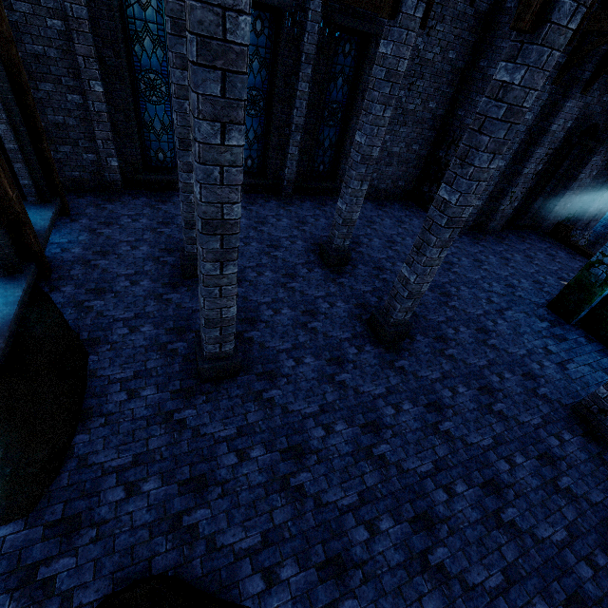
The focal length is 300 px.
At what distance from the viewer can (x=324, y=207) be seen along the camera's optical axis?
485 inches

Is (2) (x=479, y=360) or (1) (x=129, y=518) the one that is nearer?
(1) (x=129, y=518)

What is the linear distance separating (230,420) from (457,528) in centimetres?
380

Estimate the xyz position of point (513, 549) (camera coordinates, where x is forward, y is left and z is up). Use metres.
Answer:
(4.43, -3.05, -3.58)

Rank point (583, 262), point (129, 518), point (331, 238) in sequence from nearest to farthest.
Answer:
1. point (129, 518)
2. point (331, 238)
3. point (583, 262)

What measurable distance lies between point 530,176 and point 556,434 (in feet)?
34.1

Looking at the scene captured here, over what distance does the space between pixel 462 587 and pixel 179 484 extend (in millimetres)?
4010

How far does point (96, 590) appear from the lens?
336cm

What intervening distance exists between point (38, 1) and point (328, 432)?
37.0 ft

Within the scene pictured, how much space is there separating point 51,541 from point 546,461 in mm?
7730

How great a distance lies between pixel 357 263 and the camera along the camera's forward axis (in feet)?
31.4

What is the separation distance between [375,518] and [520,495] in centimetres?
263

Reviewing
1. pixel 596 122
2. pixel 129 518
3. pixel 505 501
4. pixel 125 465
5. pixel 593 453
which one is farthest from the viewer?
pixel 596 122

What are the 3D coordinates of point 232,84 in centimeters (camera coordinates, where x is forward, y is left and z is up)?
(278, 66, 201)

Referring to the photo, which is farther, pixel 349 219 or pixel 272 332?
pixel 349 219

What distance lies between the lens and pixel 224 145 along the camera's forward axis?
3.10 meters

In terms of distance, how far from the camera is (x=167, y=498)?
13.5ft

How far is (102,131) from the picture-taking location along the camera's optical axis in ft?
29.0

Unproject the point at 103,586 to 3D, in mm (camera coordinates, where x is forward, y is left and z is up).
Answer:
(3393, 2242, -3154)

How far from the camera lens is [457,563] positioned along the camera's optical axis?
417 cm

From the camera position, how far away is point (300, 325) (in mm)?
7043

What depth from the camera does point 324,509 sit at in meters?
4.36

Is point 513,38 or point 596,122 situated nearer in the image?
point 513,38
